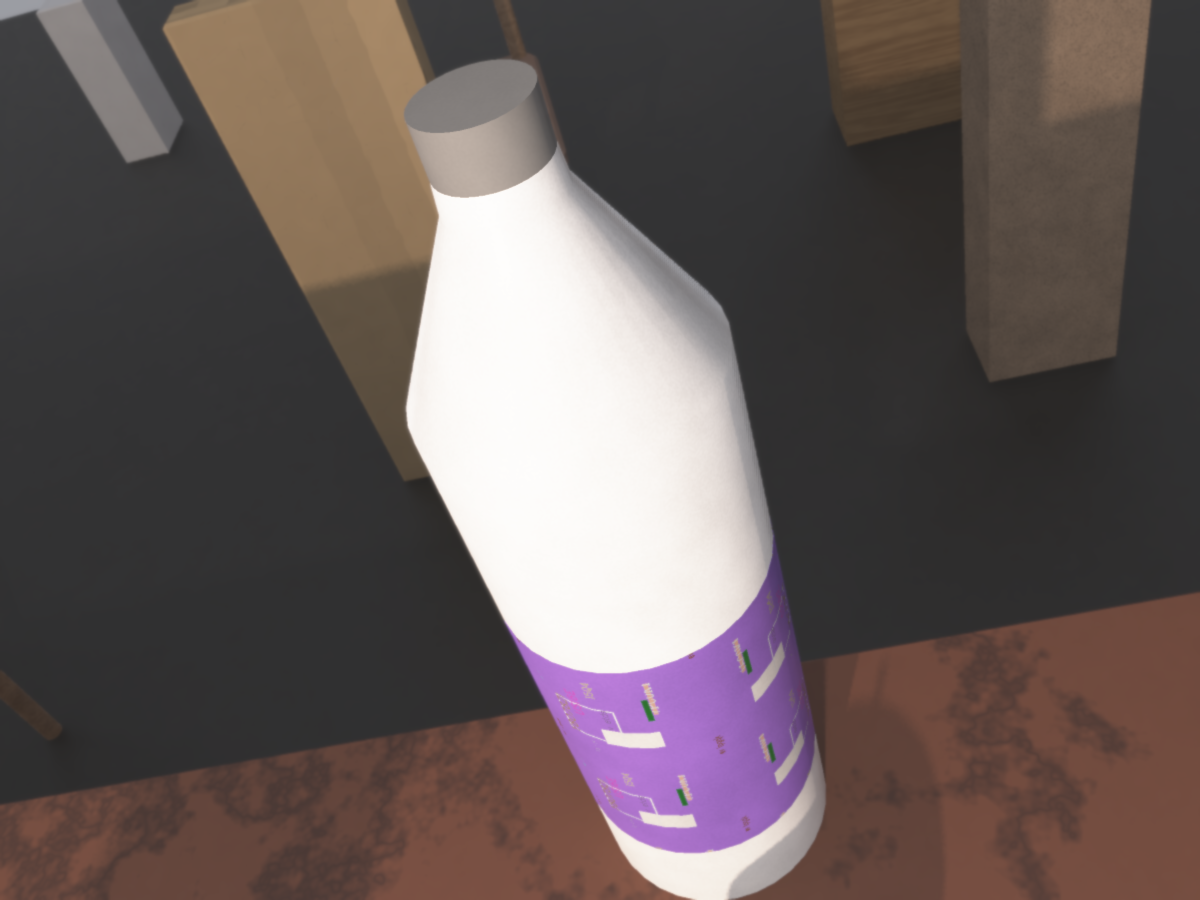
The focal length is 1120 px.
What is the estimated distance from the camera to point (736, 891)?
1.368 feet

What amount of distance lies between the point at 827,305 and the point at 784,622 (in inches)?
68.14

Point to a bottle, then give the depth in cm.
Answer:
[610,494], 26.6 cm

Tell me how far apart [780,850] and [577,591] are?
0.18 m

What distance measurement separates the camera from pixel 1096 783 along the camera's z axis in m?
0.42

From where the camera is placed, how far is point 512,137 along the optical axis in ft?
0.77

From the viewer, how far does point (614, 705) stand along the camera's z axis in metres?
0.33

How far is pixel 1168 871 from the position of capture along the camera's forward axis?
0.39m

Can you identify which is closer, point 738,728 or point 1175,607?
point 738,728

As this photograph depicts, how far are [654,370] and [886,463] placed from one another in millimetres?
1523

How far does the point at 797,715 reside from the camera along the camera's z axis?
0.38 m

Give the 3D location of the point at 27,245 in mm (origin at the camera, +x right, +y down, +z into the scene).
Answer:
(-1527, -546, 2987)

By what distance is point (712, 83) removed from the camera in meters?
2.70

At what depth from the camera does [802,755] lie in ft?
1.29

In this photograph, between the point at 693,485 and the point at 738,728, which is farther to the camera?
the point at 738,728

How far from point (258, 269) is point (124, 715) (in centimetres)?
119.8

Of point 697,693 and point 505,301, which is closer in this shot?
point 505,301

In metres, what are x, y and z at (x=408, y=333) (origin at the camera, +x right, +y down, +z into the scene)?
(-0.296, -0.180, 1.733)
